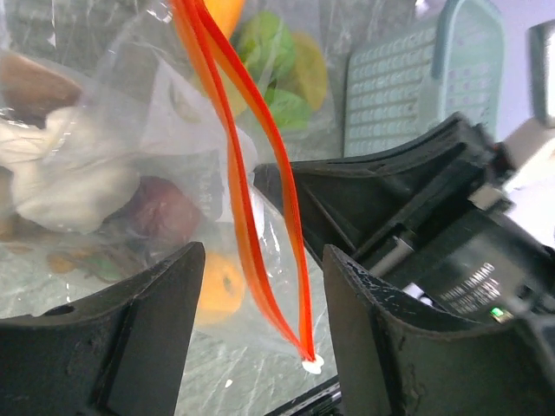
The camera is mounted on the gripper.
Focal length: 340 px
1. Could you estimate how far the surface at x=345, y=172 is from the camera?
17.5 cm
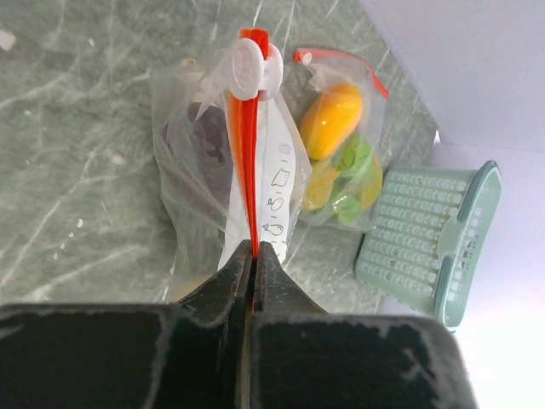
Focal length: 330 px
2. Could you estimate how far the surface at x=415, y=302 is from the camera?
53.9 cm
